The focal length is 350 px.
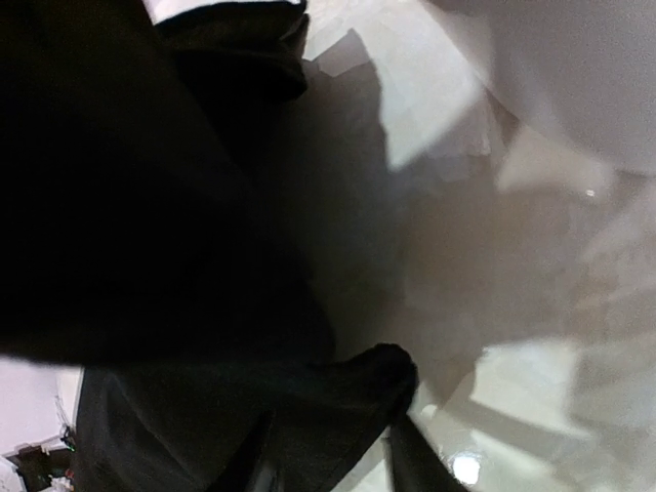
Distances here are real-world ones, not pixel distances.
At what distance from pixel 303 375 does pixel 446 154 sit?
9.7 cm

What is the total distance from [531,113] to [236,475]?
138 mm

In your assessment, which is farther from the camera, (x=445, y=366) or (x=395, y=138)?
(x=395, y=138)

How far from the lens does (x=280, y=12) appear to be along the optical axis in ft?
0.53

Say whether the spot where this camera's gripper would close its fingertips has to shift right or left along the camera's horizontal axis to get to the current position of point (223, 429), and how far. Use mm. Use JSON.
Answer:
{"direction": "left", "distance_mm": 43}

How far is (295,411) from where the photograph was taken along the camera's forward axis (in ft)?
0.38

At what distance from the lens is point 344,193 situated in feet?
0.49

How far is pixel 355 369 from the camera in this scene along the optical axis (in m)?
0.12

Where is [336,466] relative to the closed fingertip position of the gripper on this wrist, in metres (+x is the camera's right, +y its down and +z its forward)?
(0.001, 0.029, 0.018)

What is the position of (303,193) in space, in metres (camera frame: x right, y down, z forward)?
(-0.012, -0.024, 0.164)

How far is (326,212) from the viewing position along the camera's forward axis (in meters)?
0.15

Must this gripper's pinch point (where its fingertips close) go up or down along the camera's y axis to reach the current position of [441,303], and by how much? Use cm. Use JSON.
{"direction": "up", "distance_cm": 3.2}

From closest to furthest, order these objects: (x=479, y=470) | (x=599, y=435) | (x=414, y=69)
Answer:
(x=599, y=435) → (x=479, y=470) → (x=414, y=69)

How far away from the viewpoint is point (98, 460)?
0.20 m

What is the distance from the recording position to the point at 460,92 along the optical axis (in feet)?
0.40

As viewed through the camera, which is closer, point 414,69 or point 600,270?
point 600,270

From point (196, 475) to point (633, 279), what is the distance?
0.606 feet

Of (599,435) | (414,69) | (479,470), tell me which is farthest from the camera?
(414,69)

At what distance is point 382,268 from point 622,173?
96 mm

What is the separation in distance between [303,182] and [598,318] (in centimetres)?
13.5

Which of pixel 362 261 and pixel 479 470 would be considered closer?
pixel 479 470

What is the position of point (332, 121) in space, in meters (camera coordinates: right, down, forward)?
(0.001, -0.058, 0.158)

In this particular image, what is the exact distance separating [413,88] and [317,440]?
14.2 centimetres

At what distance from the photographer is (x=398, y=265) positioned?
132 millimetres

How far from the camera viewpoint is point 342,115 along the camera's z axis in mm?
154

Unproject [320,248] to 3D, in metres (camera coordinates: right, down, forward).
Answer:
(-0.004, 0.002, 0.155)

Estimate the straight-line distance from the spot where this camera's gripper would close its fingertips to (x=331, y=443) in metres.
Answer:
0.03
